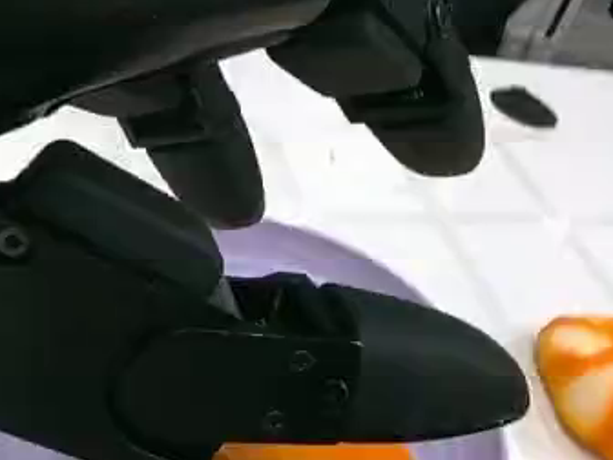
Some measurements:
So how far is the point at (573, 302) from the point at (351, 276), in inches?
5.7
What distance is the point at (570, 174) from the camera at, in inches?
20.2
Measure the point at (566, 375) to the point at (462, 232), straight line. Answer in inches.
4.9
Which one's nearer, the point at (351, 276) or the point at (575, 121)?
point at (351, 276)
